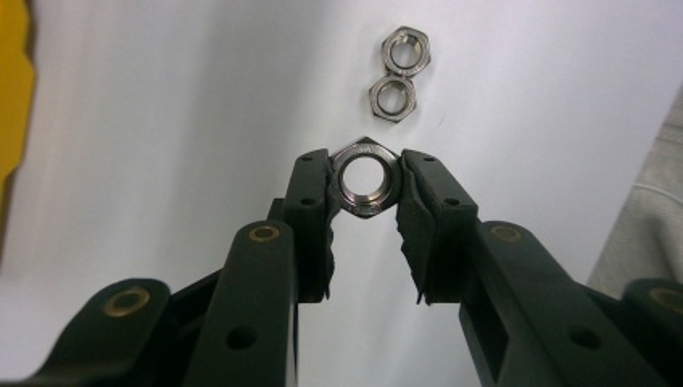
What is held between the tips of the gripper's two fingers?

A metal hex nut

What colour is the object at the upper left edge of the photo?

Yellow

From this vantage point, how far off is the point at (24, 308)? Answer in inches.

8.0 inches

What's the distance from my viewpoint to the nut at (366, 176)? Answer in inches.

7.2 inches

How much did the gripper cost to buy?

I can't tell the gripper's price from the photo.

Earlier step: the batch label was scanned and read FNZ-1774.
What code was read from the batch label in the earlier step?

The batch label read FNZ-1774.

